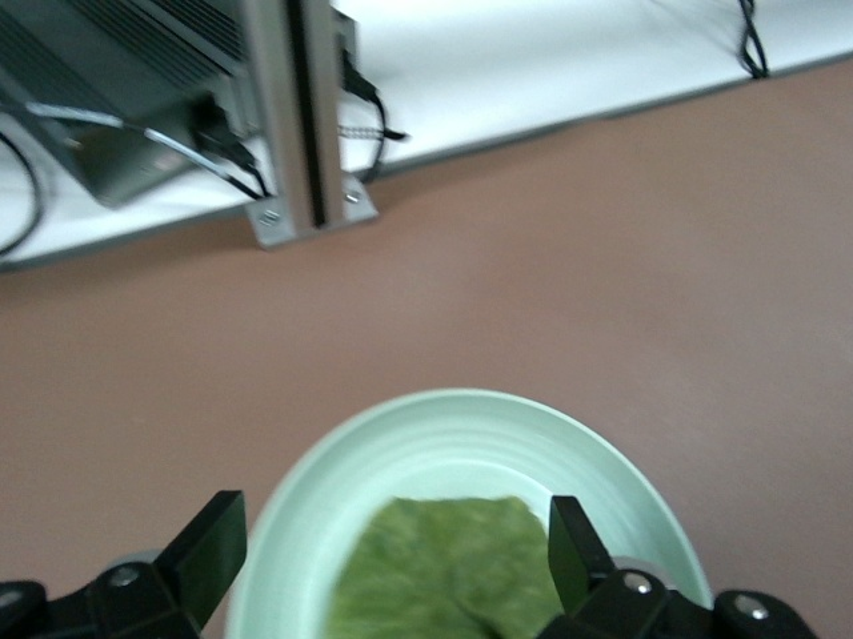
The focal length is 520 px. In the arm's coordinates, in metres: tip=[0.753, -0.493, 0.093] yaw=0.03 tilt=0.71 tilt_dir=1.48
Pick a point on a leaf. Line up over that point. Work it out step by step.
Leaf: pixel (445, 571)
Going straight down, the gripper lands at: (392, 568)
Gap right in the picture ~ 0.023 m
Gap up in the picture ~ -0.002 m
Picture right, in the arm's axes = (cos(yaw), sin(yaw)) = (cos(0.03), sin(0.03)) = (1.000, 0.030)
Picture up, in the arm's axes = (-sin(yaw), cos(yaw)) = (-0.030, 1.000)
Move = gap right * picture right + gap up * picture up = 0.023 * (1.000, 0.030) + (-0.002) * (-0.030, 1.000) = (0.023, -0.001) m
Target = tip + move = (0.753, -0.493) + (0.023, -0.001) = (0.776, -0.494) m
Length of the move = sqrt(0.023**2 + (-0.001)**2) = 0.023 m
Already lined up (within 0.02 m)? 0.023 >= 0.02, so no
